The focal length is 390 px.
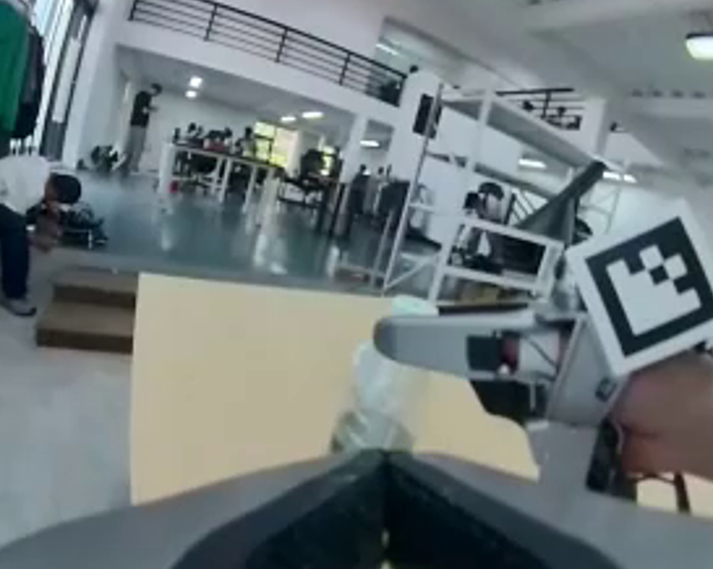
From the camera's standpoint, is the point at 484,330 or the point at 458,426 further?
the point at 458,426

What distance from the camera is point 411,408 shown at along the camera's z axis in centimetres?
27.4

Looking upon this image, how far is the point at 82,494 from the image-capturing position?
3.470 feet

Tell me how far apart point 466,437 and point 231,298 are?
547mm

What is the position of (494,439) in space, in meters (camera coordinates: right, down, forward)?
(0.197, 0.226, 0.529)

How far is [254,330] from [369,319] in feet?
0.984

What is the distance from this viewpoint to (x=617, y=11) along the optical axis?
76.23 inches

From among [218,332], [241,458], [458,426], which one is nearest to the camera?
[241,458]

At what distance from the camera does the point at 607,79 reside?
325.2cm

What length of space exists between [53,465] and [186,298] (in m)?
0.962

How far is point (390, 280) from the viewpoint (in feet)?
9.930

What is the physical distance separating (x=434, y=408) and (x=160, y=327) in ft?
1.508

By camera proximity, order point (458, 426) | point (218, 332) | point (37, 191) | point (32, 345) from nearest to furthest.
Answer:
point (458, 426) < point (218, 332) < point (32, 345) < point (37, 191)

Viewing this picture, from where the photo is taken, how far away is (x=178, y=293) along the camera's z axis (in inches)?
30.49

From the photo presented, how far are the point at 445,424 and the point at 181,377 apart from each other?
0.372 meters

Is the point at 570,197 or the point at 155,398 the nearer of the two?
the point at 155,398

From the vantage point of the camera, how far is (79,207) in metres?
2.243

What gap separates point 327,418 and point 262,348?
203 millimetres

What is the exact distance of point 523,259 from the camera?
3928 mm

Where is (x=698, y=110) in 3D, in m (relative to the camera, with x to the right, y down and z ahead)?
(3.327, -1.662, 2.857)

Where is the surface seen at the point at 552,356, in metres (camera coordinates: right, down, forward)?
(0.114, 0.043, 0.214)

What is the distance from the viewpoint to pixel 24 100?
6.690 feet

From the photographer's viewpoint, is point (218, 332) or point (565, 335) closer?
point (565, 335)
